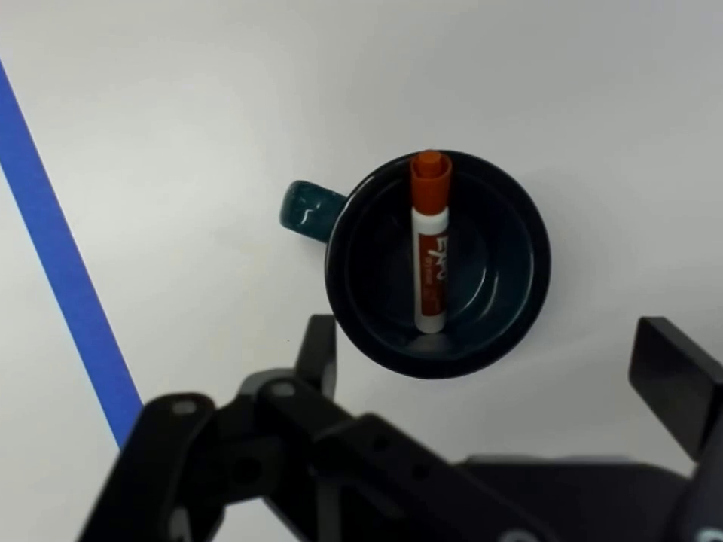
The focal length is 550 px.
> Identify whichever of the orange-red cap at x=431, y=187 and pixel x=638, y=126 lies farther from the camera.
pixel x=638, y=126
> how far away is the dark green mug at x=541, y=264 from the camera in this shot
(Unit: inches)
about 9.6 in
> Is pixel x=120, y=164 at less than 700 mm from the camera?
yes
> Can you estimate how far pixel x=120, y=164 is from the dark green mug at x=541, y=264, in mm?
about 249 mm
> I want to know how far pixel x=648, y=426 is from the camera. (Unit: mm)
about 337 mm
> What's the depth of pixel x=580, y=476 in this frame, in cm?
about 9.2 cm
